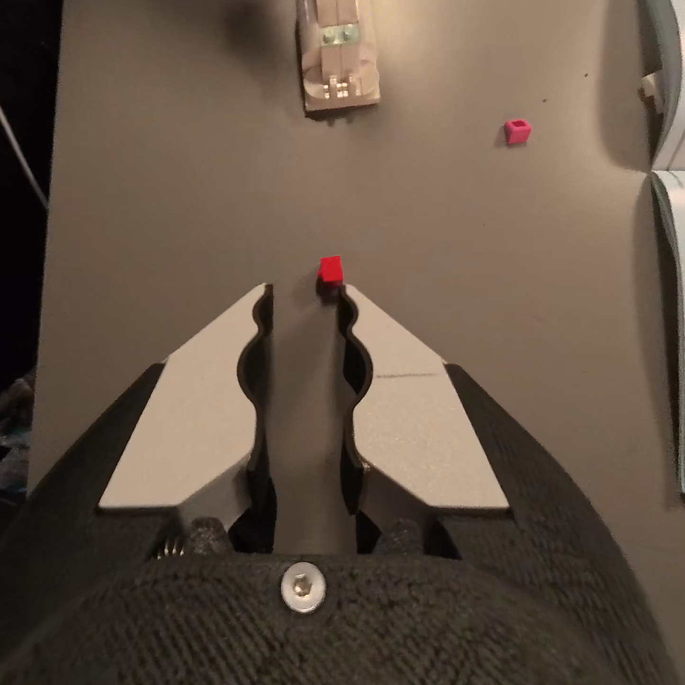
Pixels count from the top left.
Prompt: Looking at this photo, what's the depth of the point at (113,432)?
[A] 0.074 meters
[B] 0.322 meters
[C] 0.154 meters
Response: [A] 0.074 meters

Prompt: Any idea how far the point at (200,18) is from the point at (314,123)?
[A] 0.075 meters
[B] 0.110 meters
[C] 0.051 meters
[D] 0.035 meters
Response: [A] 0.075 meters

Prompt: How far is the point at (314,123) from me, looking through this camera?
[A] 0.161 meters
[B] 0.335 meters
Response: [A] 0.161 meters

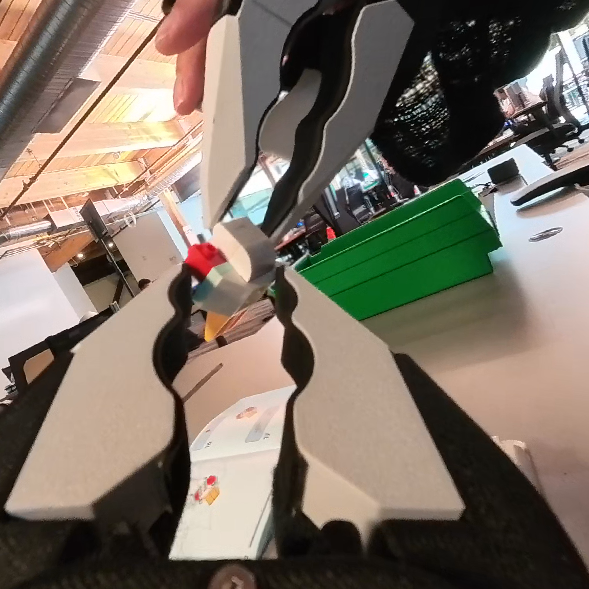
Prompt: Looking at this photo, what's the depth of the point at (230,175)?
[A] 0.069 meters
[B] 0.138 meters
[C] 0.098 meters
[D] 0.196 meters
Response: [B] 0.138 meters

Prompt: Any idea how far the point at (486,201) is from the point at (213,409)?
[A] 0.186 meters
[B] 0.381 meters
[C] 0.780 meters
[D] 0.091 meters
Response: [C] 0.780 meters

Prompt: How far is the point at (499,496) from me, looking through this camera?
[A] 0.069 meters
[B] 0.132 meters
Response: [A] 0.069 meters

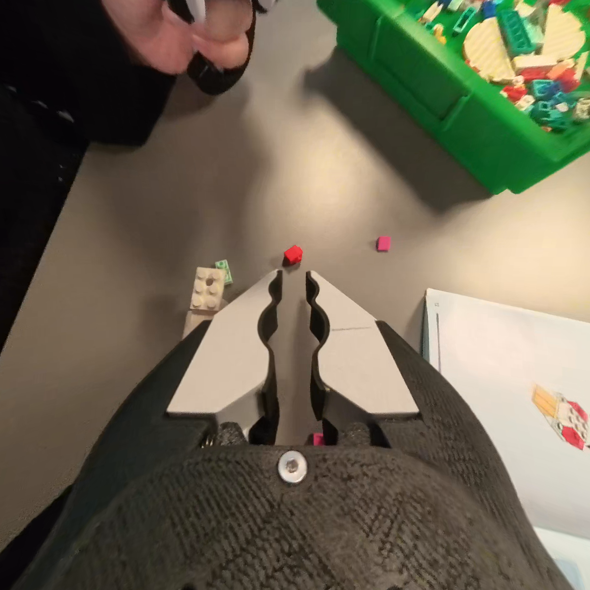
Prompt: Looking at this photo, what's the depth of the point at (6,241)?
[A] 0.096 meters
[B] 0.160 meters
Response: [B] 0.160 meters

Prompt: Any idea how far the point at (331,43) is from the point at (252,5)?
[A] 0.189 meters
[B] 0.103 meters
Response: [B] 0.103 meters

Prompt: How far is the point at (252,5) from me, looking through this camera?
[A] 0.066 meters
[B] 0.144 meters
[C] 0.030 meters
[D] 0.014 meters
Response: [B] 0.144 meters

